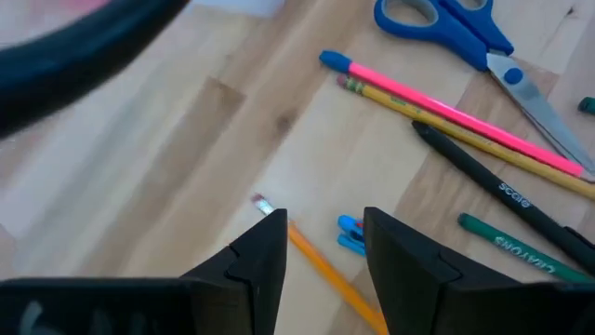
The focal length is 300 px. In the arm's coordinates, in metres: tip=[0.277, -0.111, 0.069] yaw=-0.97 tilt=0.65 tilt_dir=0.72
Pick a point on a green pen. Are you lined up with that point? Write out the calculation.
Green pen: pixel (525, 252)
Where the gripper would land if it went straight down: (328, 239)
Offset right in the image: about 0.109 m
Offset up in the image: about -0.009 m
Image right, in the arm's axes = (cos(yaw), sin(yaw)) = (cos(-0.97), sin(-0.97)) = (0.565, -0.825)
Image up, in the arm's axes = (-sin(yaw), cos(yaw)) = (0.825, 0.565)
Move = offset right * image right + offset up * image up = 0.109 * (0.565, -0.825) + (-0.009) * (0.825, 0.565) = (0.054, -0.095) m
New position = tip + move = (0.277, -0.111) + (0.054, -0.095) = (0.331, -0.206) m
Length of the move = sqrt(0.054^2 + (-0.095)^2) = 0.109 m
Lined up (within 0.02 m)? 0.109 >= 0.02, so no
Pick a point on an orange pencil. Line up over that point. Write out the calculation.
Orange pencil: pixel (373, 316)
Where the gripper would land if it went straight down: (328, 239)
Offset right in the image: about 0.024 m
Offset up in the image: about -0.044 m
Image right, in the arm's axes = (cos(yaw), sin(yaw)) = (cos(-0.97), sin(-0.97)) = (0.565, -0.825)
Image up, in the arm's axes = (-sin(yaw), cos(yaw)) = (0.825, 0.565)
Move = offset right * image right + offset up * image up = 0.024 * (0.565, -0.825) + (-0.044) * (0.825, 0.565) = (-0.023, -0.045) m
New position = tip + move = (0.277, -0.111) + (-0.023, -0.045) = (0.254, -0.156) m
Length of the move = sqrt((-0.023)^2 + (-0.045)^2) = 0.051 m
Lined up before the move (within 0.02 m)? 0.051 >= 0.02, so no
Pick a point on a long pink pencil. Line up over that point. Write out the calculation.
Long pink pencil: pixel (337, 61)
Where the gripper would land if it went straight down: (328, 239)
Offset right in the image: about 0.010 m
Offset up in the image: about 0.123 m
Image right, in the arm's axes = (cos(yaw), sin(yaw)) = (cos(-0.97), sin(-0.97)) = (0.565, -0.825)
Image up, in the arm's axes = (-sin(yaw), cos(yaw)) = (0.825, 0.565)
Move = offset right * image right + offset up * image up = 0.010 * (0.565, -0.825) + 0.123 * (0.825, 0.565) = (0.107, 0.061) m
New position = tip + move = (0.277, -0.111) + (0.107, 0.061) = (0.384, -0.050) m
Length of the move = sqrt(0.107^2 + 0.061^2) = 0.123 m
Lined up before the move (within 0.02 m)? 0.123 >= 0.02, so no
